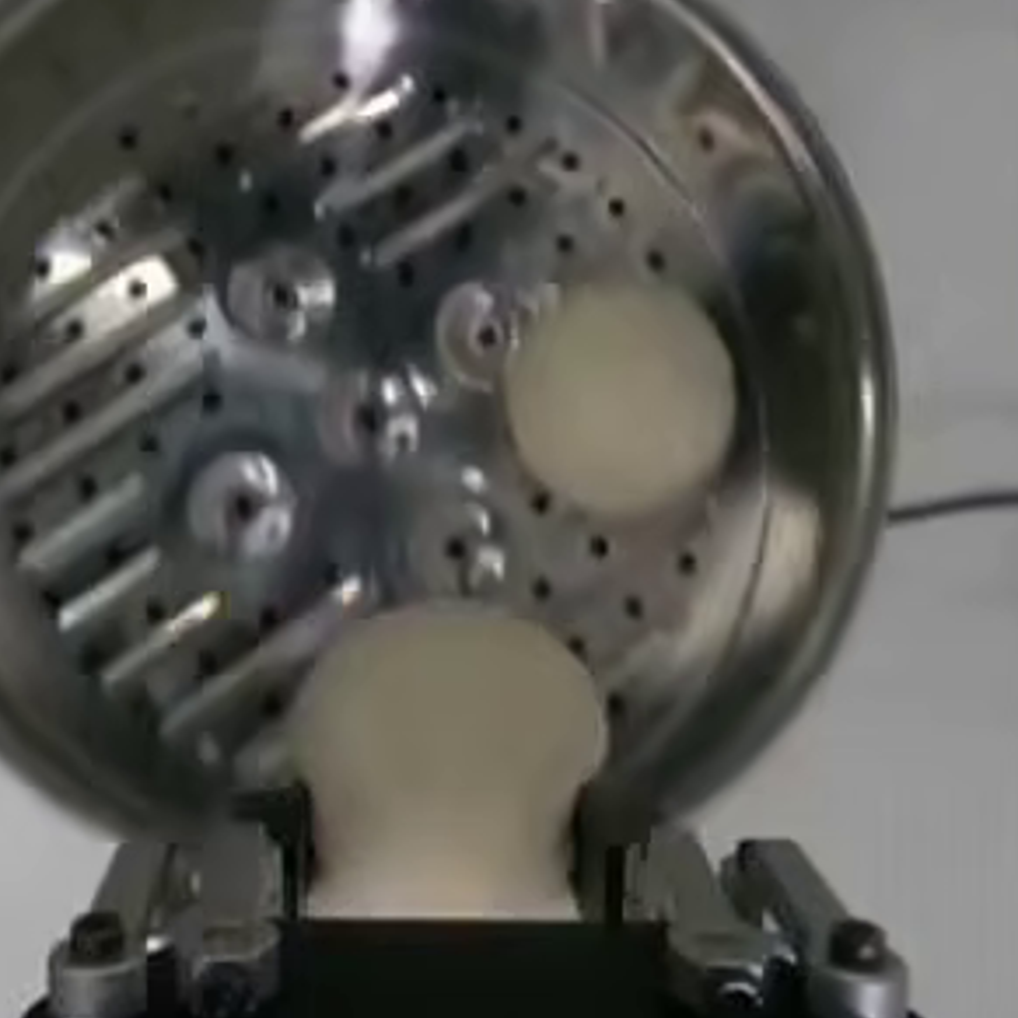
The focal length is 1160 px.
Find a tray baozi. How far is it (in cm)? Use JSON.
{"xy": [613, 390], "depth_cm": 36.0}
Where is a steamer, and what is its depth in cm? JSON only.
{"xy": [5, 278], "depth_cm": 37.9}
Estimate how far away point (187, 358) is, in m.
0.384
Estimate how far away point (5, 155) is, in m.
0.366
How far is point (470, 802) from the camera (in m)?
0.229
